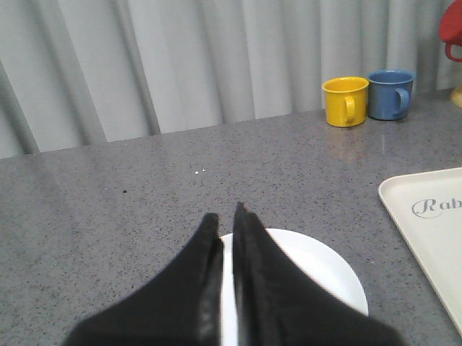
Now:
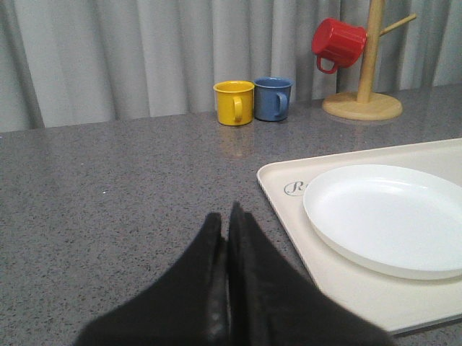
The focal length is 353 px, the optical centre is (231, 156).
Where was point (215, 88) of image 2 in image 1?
[323, 87]
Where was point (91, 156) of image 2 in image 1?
[204, 164]
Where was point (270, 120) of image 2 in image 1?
[387, 118]
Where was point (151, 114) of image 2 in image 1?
[257, 116]
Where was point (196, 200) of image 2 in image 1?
[311, 218]
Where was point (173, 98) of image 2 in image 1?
[278, 99]
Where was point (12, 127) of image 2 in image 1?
[134, 134]
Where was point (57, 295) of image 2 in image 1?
hidden
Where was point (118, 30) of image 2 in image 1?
[224, 36]
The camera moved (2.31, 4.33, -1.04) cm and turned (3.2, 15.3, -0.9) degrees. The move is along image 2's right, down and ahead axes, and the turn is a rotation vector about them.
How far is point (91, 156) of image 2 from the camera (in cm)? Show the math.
In image 1: (204, 164)
Lens distortion: small
Corrected for the turn = (204, 164) rotated by (-3.2, -15.3, 0.9) degrees = (104, 184)
Parallax in y = 184 - 156 = 28 px
Pixels from centre = 184 - 156 = 28 px
Depth = (focal length × move down - pixels from centre × move ahead) / parallax = (353 × 4.33 - 28 × (-1.04)) / 28 = (1528.49 - (-29.12)) / 28 = 1557.61 / 28 = 55.6 cm
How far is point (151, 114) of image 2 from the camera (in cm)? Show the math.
In image 1: (257, 116)
Lens distortion: small
Corrected for the turn = (257, 116) rotated by (-3.2, -15.3, 0.9) degrees = (162, 135)
Parallax in y = 135 - 114 = 21 px
Pixels from centre = 135 - 156 = -21 px
Depth = (focal length × move down - pixels from centre × move ahead) / parallax = (353 × 4.33 - (-21) × (-1.04)) / 21 = (1528.49 - 21.84) / 21 = 1506.65 / 21 = 71.7 cm
